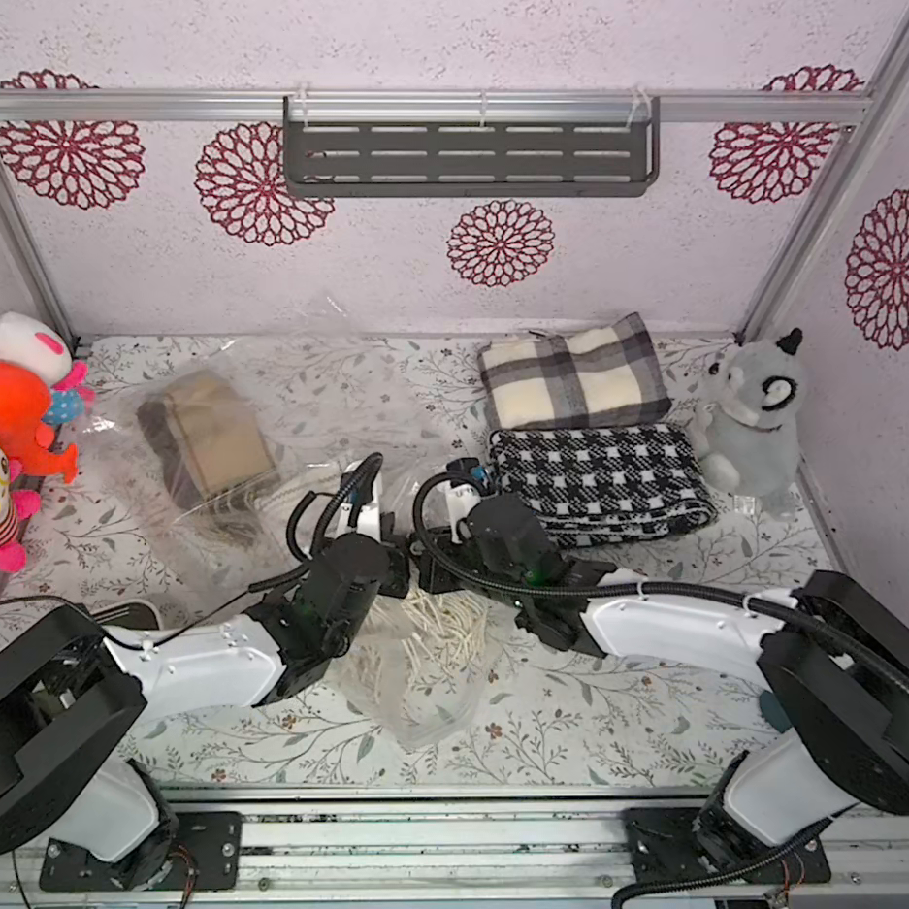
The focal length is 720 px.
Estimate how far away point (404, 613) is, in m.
0.831
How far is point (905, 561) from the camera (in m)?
0.922
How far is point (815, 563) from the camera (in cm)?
97.3
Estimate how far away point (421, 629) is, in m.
0.830
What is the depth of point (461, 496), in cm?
80.6
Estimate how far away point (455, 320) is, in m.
1.262
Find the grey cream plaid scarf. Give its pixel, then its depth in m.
(610, 372), 1.093 m
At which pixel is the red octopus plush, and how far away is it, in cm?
(11, 409), 91.0 cm
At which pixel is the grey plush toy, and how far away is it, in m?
(744, 429), 0.962 m
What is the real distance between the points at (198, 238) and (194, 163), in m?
0.127
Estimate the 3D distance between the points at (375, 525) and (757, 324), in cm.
84.7
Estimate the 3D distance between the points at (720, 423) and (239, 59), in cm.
79.5
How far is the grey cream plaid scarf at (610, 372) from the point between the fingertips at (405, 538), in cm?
43.8
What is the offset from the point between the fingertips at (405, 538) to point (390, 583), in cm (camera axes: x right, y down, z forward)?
-2.1, 3.0, -9.9
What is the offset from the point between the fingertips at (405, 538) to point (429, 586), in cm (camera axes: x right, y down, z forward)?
2.1, 3.2, -10.7
